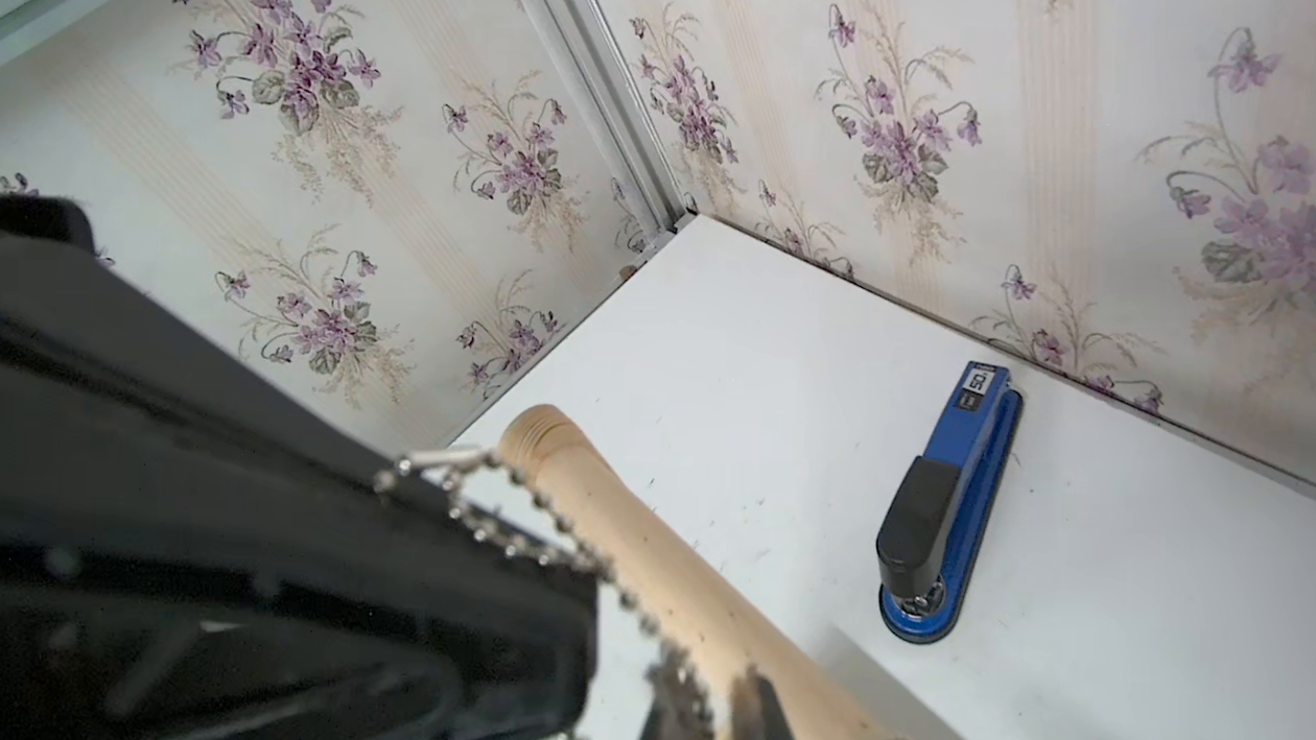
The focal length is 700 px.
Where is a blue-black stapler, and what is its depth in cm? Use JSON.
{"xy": [933, 530], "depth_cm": 34.4}
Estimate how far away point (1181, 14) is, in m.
0.285
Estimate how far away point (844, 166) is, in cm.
50.5
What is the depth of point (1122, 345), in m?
0.408
